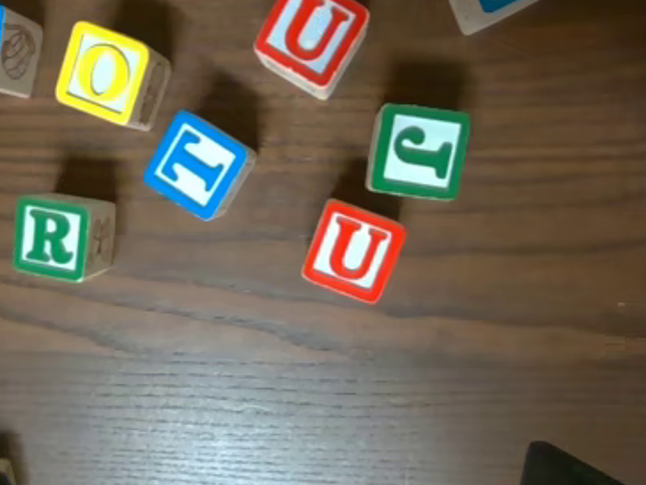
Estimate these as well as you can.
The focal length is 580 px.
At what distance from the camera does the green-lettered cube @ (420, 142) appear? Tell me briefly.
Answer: Approximately 0.198m.
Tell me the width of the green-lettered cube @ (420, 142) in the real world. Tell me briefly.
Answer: Probably around 0.032m.
